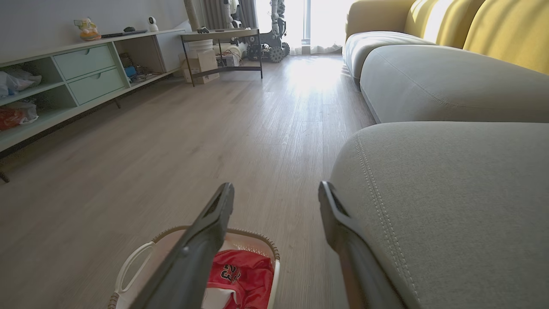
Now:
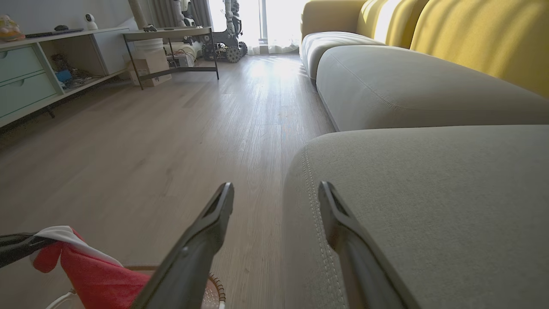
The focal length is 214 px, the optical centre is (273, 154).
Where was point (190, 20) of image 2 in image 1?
[238, 22]
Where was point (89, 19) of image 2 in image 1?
[151, 22]
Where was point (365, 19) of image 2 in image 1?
[414, 19]
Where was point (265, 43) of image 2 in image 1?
[307, 44]
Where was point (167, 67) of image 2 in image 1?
[216, 66]
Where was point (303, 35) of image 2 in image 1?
[348, 35]
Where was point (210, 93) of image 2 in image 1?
[254, 91]
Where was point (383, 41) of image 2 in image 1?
[434, 41]
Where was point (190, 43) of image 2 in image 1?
[236, 44]
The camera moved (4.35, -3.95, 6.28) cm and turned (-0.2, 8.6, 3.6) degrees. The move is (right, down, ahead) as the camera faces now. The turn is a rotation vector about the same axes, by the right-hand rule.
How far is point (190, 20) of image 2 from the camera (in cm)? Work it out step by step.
Match in image 1: (238, 22)
Lens distortion: small
Corrected for the turn = (238, 22) rotated by (0.2, -8.6, -3.6) degrees = (195, 19)
Parallax in x = 195 − 190 = 5 px, too small to triangulate
Depth by eye ≈ 284.9 cm
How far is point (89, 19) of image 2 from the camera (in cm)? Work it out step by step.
Match in image 1: (151, 22)
Lens distortion: too large to triangulate
Depth by eye ≈ 185.0 cm
